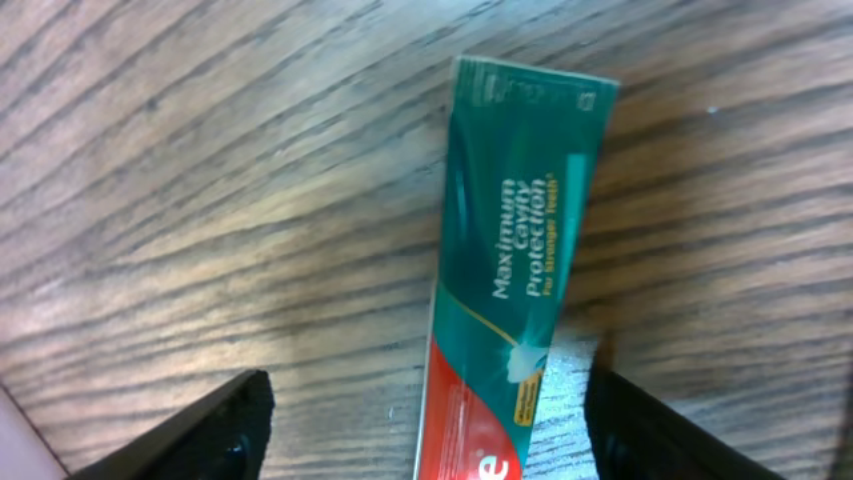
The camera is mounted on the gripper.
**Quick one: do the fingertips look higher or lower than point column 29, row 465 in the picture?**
higher

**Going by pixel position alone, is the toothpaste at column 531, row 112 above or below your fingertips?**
above

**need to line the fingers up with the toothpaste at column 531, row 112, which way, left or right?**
right

